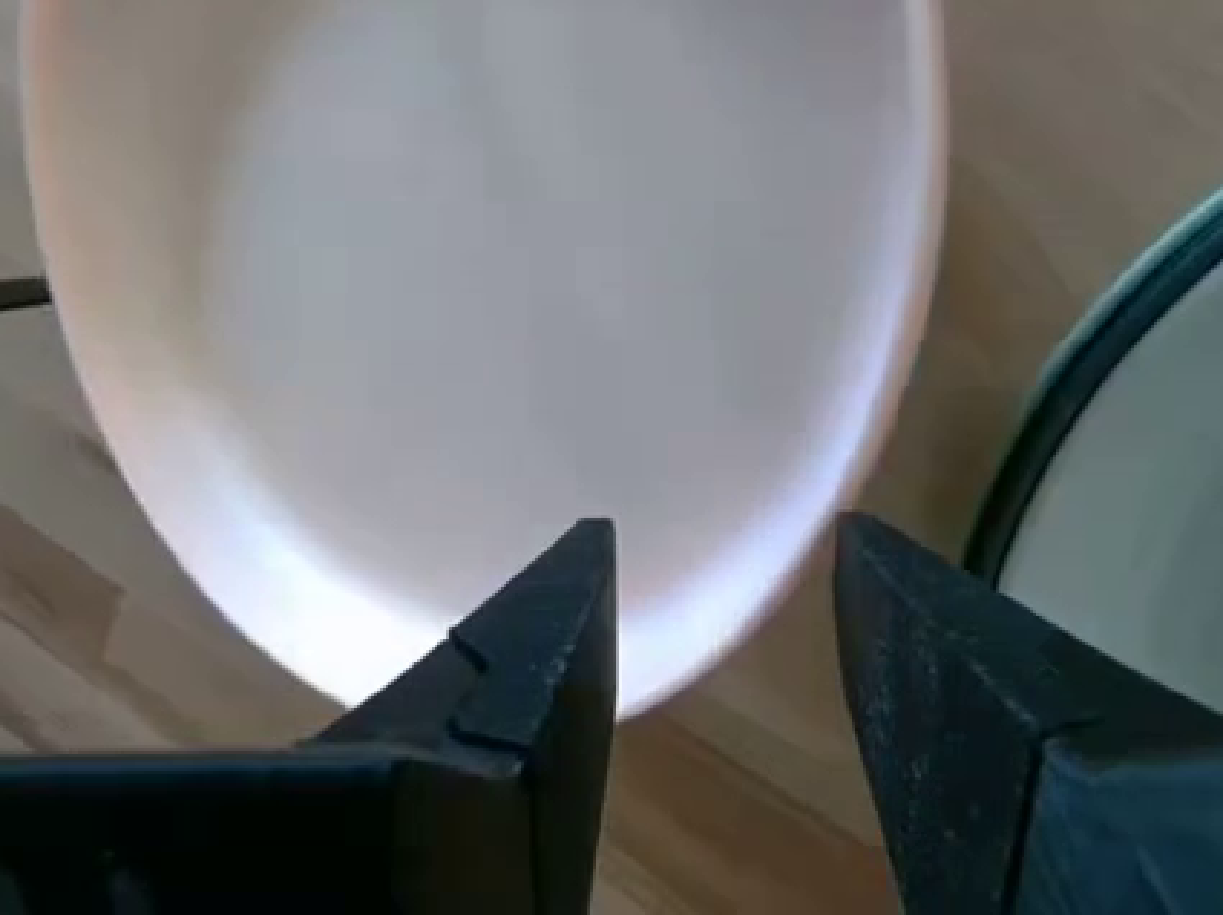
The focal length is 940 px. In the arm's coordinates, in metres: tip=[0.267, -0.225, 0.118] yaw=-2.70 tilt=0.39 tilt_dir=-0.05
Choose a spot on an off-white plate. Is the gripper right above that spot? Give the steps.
Off-white plate: pixel (484, 136)
Spot straight below the gripper: (862, 385)
Offset right in the picture ≈ -0.066 m
Offset up in the picture ≈ 0.054 m
Picture right, in the arm's axes = (cos(yaw), sin(yaw)) = (cos(-2.70), sin(-2.70)) = (-0.904, -0.427)
Picture up, in the arm's axes = (-sin(yaw), cos(yaw)) = (0.427, -0.904)
Move = offset right × picture right + offset up × picture up = -0.066 × (-0.904, -0.427) + 0.054 × (0.427, -0.904) = (0.083, -0.021) m
Target = tip + move = (0.267, -0.225) + (0.083, -0.021) = (0.350, -0.246) m
Distance to move = √(0.083² + (-0.021)²) = 0.086 m
Lined up (within 0.02 m)? 0.086 ≥ 0.02, so no
